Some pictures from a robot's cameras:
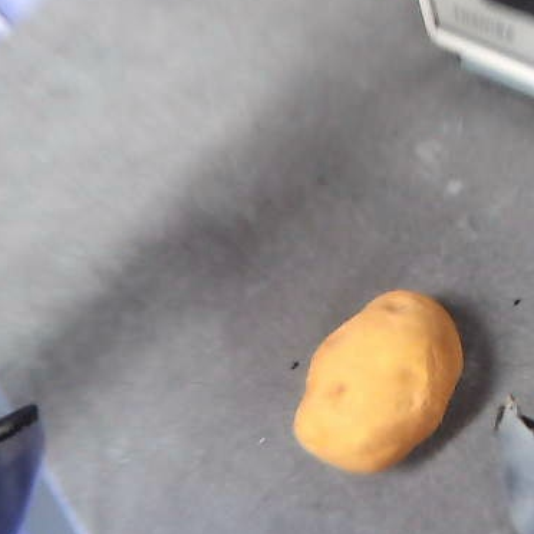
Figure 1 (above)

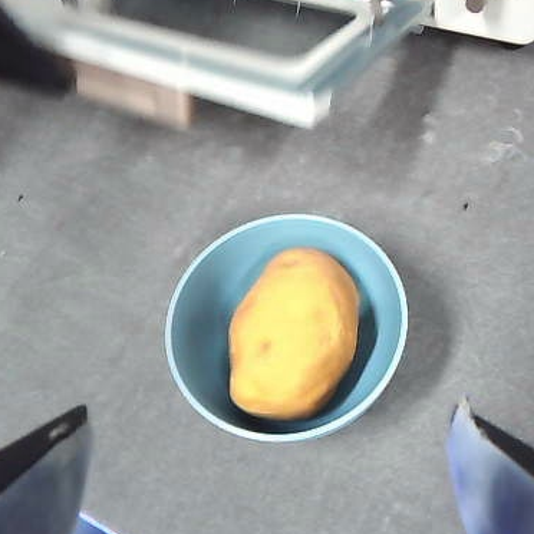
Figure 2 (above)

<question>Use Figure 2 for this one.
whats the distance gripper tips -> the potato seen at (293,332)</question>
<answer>Roughly 0.179 m</answer>
